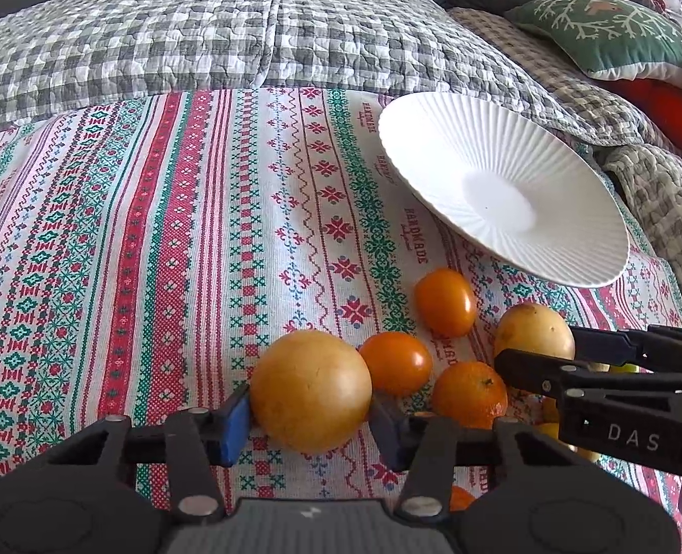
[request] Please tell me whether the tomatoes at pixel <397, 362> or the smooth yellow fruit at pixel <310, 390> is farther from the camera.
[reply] The tomatoes.
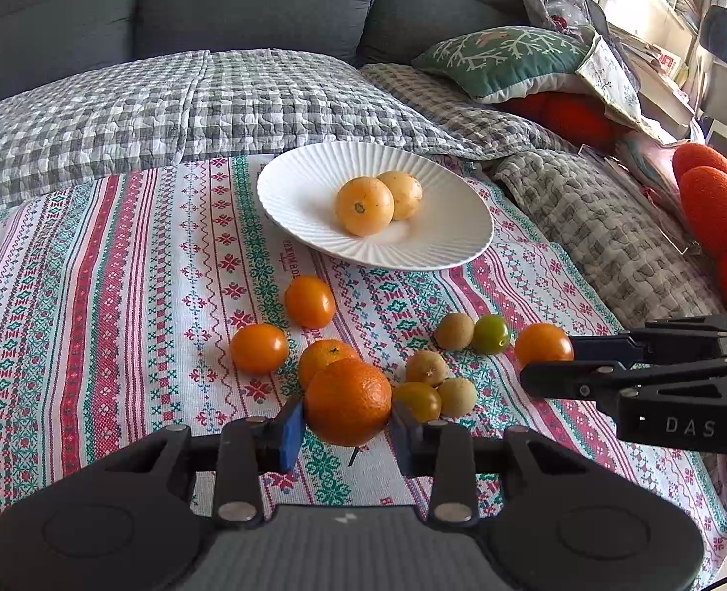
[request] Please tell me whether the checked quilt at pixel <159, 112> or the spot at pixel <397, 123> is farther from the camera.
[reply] The spot at pixel <397, 123>.
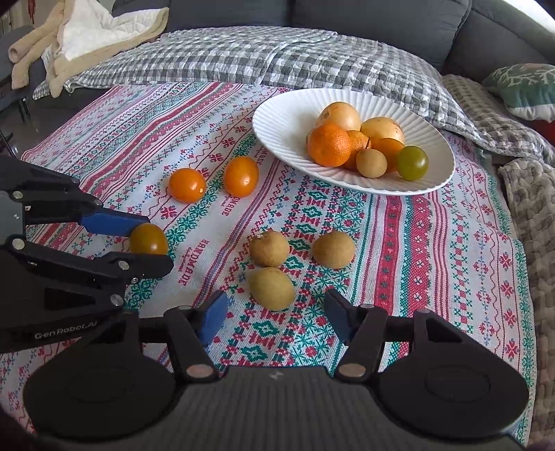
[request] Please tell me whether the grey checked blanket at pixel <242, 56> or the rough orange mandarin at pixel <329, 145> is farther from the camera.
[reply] The grey checked blanket.
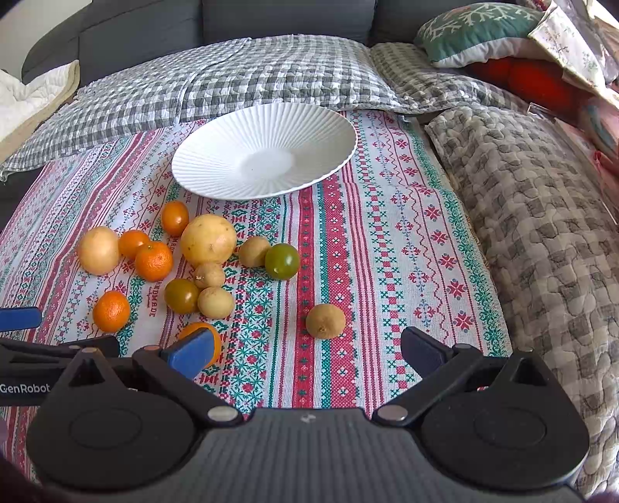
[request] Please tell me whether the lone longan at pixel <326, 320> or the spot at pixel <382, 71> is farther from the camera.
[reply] The spot at pixel <382, 71>.
